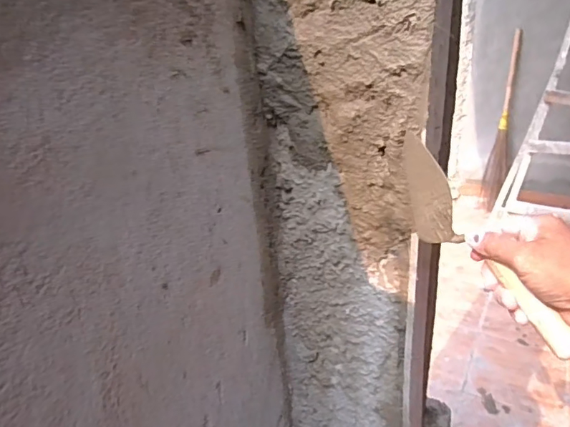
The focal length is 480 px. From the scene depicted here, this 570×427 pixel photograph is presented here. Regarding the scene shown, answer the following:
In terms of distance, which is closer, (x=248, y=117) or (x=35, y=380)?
(x=35, y=380)

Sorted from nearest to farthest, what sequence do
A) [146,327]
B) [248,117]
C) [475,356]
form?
[146,327], [248,117], [475,356]

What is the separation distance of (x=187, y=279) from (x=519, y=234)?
0.333 meters

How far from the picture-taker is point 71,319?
14.90 inches

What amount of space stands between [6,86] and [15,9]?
4.8cm

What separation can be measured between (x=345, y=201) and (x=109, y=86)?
335 millimetres

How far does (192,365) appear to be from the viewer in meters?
0.543

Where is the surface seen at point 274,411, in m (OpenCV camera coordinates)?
(-0.017, 0.324, 0.792)

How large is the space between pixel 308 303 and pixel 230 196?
0.250 m

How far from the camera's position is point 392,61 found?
514 millimetres

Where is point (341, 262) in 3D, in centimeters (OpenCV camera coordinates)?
(7.9, 6.9, 67.4)

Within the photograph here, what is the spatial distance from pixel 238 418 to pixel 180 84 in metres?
0.460

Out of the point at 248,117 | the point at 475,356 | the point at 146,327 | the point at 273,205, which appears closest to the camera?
the point at 146,327

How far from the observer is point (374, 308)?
2.279 ft

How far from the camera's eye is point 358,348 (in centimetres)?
73.9

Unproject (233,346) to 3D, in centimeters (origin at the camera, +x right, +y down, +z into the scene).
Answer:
(-6.6, 17.3, 63.2)

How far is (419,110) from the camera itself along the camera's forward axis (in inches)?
20.64

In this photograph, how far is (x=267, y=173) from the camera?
0.644 m

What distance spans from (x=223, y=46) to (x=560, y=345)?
0.439 metres

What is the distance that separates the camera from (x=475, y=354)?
7.025 feet

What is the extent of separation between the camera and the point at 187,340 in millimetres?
526

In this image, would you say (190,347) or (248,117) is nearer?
(190,347)

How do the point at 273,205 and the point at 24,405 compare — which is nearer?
the point at 24,405
